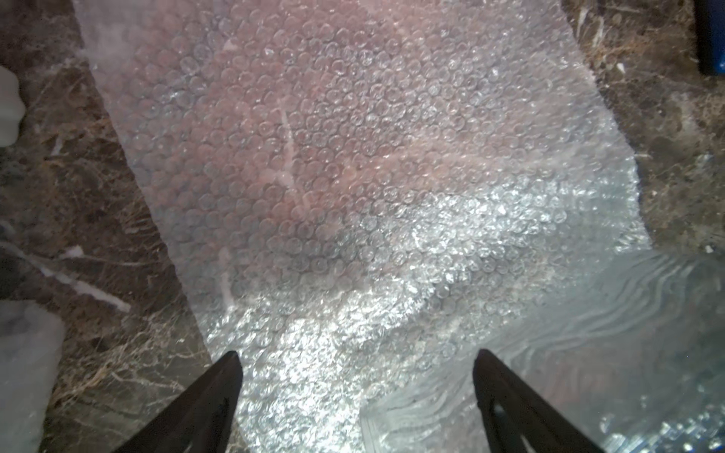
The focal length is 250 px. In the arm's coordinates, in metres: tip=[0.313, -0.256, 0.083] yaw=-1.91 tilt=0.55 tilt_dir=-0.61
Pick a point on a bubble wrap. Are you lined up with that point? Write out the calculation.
Bubble wrap: at (353, 176)
Where the gripper would land: (339, 312)
Gap right in the picture ~ 0.009 m
Gap up in the picture ~ 0.080 m
Picture right, in the arm's axes = (cos(yaw), sin(yaw)) = (cos(-1.91), sin(-1.91)) = (-0.333, -0.943)
Picture up, in the arm's axes = (-sin(yaw), cos(yaw)) = (0.943, -0.333)
Move = gap right * picture right + gap up * picture up = 0.009 * (-0.333, -0.943) + 0.080 * (0.943, -0.333) = (0.072, -0.035) m
New position = tip + move = (0.313, -0.256) + (0.072, -0.035) = (0.385, -0.291) m
Distance to move = sqrt(0.072**2 + (-0.035)**2) = 0.080 m
Lined up (within 0.02 m)? 0.080 >= 0.02, so no
